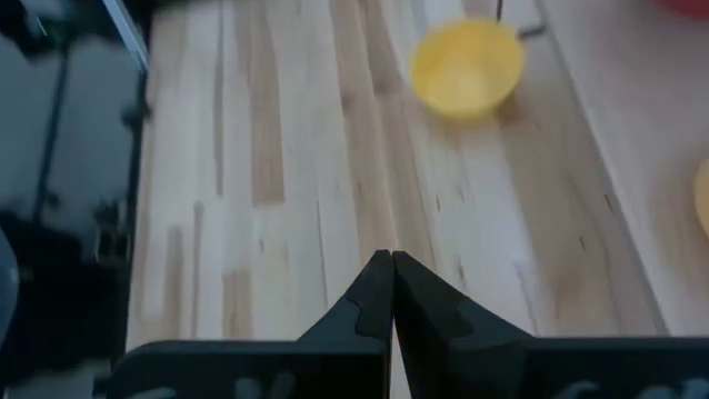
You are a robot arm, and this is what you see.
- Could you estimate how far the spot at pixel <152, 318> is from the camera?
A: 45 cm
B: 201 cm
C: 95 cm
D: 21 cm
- A
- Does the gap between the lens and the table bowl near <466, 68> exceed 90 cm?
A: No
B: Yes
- A
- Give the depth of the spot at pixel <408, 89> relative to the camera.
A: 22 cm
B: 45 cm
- B
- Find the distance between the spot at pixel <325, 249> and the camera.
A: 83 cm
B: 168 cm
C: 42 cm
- C
